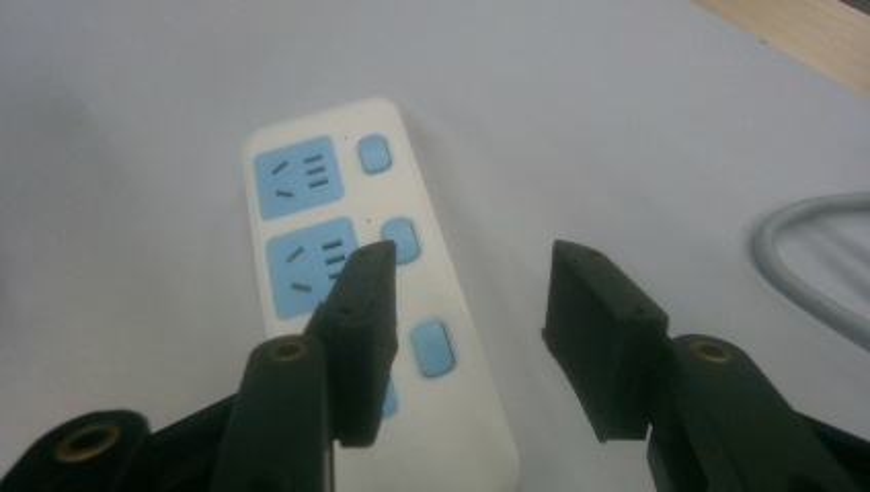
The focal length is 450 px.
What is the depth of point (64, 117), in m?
0.24
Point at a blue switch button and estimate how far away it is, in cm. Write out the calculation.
Pixel: (429, 343)
Edges: (425, 324), (439, 374)
Size in the image = √((439 − 425)² + (374 − 324)²) = 52 px
True size ≈ 1.7 cm
Distance = focal length × true size / size in the image = 450 × 1.7 / 52 = 14.7 cm
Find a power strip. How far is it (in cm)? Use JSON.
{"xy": [333, 179], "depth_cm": 18.1}
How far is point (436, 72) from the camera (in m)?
0.24
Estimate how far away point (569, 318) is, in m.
0.09
